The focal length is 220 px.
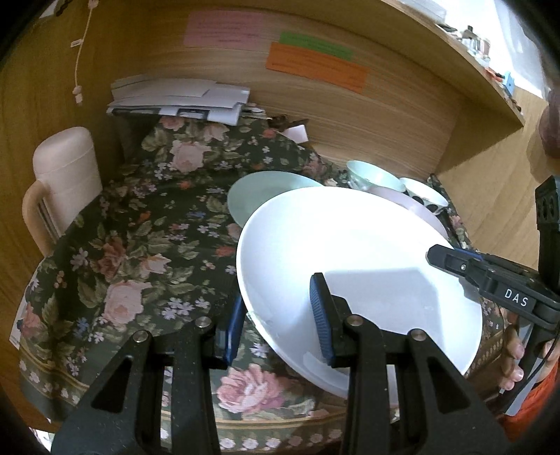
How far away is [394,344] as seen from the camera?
2.57 inches

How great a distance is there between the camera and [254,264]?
12.1cm

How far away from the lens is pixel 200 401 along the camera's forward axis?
40 millimetres

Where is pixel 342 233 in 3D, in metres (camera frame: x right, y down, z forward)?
(0.052, 0.007, 0.173)

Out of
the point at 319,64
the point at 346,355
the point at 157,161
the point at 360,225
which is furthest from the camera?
the point at 319,64

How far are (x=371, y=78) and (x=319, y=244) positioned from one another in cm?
41.4

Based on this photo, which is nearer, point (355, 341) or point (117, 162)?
point (355, 341)

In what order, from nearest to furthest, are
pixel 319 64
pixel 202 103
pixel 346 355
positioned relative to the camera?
pixel 346 355
pixel 202 103
pixel 319 64

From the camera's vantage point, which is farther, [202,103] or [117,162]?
[117,162]

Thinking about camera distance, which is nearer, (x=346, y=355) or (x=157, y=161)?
(x=346, y=355)

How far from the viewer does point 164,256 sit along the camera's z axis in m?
0.210

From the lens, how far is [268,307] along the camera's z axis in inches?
4.15

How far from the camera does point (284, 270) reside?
0.132 metres

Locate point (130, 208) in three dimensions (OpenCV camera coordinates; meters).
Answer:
(-0.209, -0.024, 0.249)

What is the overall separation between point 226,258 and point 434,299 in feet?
0.679

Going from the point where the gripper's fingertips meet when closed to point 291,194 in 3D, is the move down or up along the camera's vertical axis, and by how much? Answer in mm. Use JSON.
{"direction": "up", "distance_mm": 60}

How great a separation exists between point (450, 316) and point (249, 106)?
1.266ft

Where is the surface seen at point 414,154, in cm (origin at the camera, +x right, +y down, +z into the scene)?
(36.0, -18.9, 47.7)

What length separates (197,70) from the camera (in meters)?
0.321

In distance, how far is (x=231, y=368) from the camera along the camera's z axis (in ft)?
0.468

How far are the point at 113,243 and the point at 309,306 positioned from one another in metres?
0.232

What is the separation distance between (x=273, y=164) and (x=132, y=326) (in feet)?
1.006

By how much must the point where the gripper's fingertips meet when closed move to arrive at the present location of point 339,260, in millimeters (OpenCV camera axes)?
(45, -9, 24)

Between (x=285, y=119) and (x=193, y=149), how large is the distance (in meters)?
0.177

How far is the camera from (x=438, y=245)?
15.6 cm

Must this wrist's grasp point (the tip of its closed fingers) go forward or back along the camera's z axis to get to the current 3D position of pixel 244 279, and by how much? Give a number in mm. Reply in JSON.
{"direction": "back", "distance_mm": 23}

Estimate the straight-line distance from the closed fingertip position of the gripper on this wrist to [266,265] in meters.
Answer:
0.014
